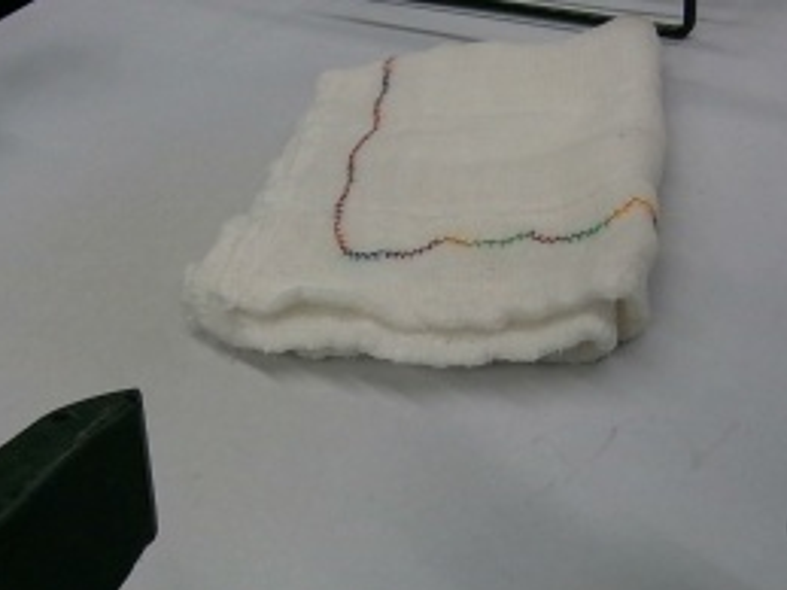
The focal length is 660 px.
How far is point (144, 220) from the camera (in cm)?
27.0
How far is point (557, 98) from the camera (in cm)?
21.4
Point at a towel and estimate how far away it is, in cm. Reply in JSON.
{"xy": [439, 241], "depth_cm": 18.4}
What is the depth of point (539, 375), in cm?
16.6
